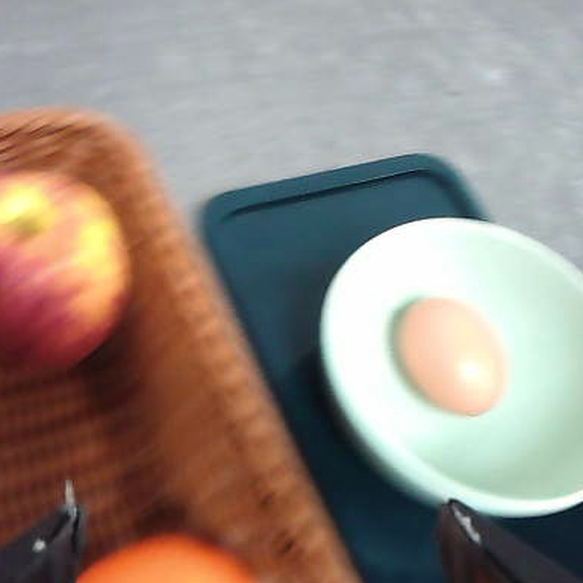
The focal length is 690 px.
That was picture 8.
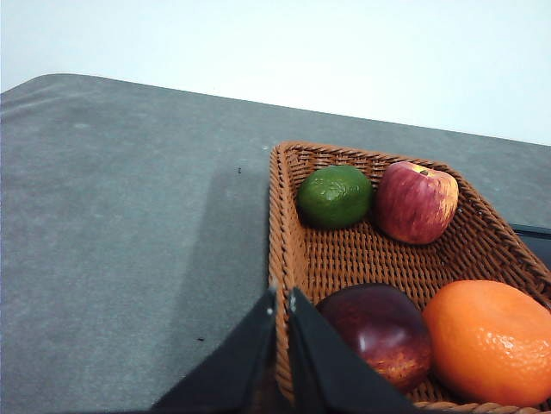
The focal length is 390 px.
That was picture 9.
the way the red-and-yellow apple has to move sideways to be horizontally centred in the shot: left.
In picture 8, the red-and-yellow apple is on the left.
